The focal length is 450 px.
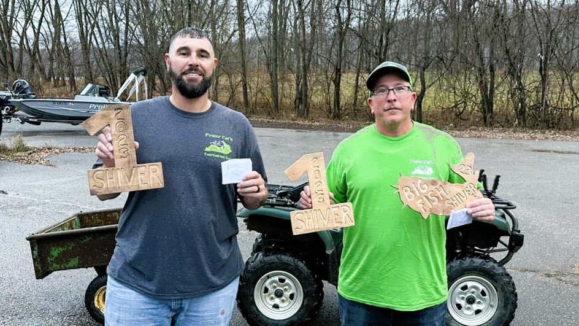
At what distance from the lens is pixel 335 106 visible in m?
21.6

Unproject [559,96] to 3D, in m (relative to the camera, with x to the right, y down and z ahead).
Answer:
(10.81, -2.68, 17.97)

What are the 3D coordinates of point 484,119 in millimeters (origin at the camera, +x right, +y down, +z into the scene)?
(8286, -1853, 19062)

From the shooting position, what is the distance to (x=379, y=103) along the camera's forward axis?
2.28m

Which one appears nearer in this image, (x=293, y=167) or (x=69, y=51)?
(x=293, y=167)

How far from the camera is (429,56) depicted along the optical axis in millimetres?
19203

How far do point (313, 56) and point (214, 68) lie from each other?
20445mm

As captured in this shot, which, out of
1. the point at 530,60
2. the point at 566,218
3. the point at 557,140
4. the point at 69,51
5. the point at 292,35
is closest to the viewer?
the point at 566,218

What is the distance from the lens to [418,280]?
7.19 feet

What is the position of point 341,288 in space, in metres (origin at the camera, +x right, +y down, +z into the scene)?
(0.27, 0.66, 2.33)

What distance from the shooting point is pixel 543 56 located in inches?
690

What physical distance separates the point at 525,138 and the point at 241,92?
1426cm

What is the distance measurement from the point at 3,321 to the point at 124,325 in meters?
2.52

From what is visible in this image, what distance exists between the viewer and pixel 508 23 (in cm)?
1778

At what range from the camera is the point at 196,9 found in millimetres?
22188

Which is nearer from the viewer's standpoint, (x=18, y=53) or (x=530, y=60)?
(x=530, y=60)

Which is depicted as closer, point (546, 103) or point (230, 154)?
point (230, 154)

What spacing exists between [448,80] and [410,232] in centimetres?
1894

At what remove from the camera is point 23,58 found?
3173 centimetres

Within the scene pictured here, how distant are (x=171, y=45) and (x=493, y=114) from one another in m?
19.3

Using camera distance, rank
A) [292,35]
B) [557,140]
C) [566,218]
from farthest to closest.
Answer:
[292,35] > [557,140] > [566,218]

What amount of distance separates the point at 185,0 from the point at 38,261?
20.8m

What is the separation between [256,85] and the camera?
79.1 ft
